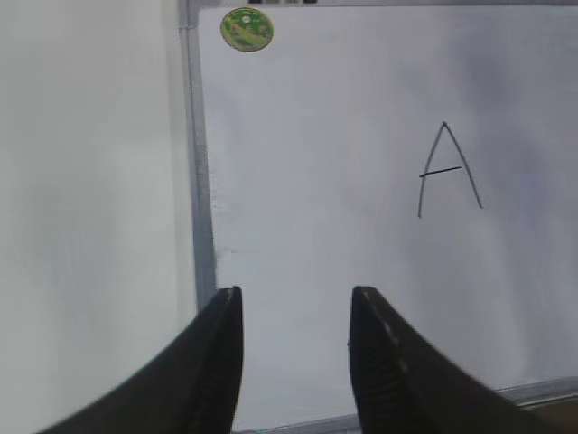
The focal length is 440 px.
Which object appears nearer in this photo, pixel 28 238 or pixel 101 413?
pixel 101 413

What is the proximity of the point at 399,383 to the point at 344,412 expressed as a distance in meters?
0.32

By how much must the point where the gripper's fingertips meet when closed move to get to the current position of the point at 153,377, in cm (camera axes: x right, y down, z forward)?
(-2.6, -0.2, -4.4)

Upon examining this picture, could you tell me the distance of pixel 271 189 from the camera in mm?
413

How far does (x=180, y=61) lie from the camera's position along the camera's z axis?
0.44 metres

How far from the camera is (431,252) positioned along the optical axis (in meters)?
0.41

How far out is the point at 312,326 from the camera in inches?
14.91

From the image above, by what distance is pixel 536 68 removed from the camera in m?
0.50

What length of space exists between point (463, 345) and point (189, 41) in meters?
0.39

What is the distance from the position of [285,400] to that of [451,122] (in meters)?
0.31

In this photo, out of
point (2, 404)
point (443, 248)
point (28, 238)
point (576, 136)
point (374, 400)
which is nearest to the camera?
point (374, 400)

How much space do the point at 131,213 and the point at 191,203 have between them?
5.2 cm

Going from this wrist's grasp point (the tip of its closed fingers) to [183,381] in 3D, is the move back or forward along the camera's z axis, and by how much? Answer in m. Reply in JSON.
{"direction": "back", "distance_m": 0.046}

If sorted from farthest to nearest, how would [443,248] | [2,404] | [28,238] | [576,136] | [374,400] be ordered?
[576,136], [443,248], [28,238], [2,404], [374,400]

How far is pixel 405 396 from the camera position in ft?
0.23

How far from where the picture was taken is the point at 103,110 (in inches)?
16.41

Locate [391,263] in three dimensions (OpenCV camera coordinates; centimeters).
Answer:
(9.3, 5.6, 40.6)

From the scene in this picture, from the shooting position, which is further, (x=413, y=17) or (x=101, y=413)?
(x=413, y=17)

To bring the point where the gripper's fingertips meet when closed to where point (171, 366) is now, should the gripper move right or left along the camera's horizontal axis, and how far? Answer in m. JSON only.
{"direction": "left", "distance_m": 0.023}

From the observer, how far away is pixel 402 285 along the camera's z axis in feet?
1.32

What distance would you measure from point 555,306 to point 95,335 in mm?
406

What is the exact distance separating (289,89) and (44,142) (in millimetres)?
232

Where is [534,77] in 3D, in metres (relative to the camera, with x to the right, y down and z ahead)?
(0.269, -0.137, 0.493)

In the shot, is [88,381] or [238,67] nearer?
[88,381]

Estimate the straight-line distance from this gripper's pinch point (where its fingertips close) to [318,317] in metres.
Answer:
0.27

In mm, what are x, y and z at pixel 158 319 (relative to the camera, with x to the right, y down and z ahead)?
(-108, 97, 368)

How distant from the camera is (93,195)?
392mm
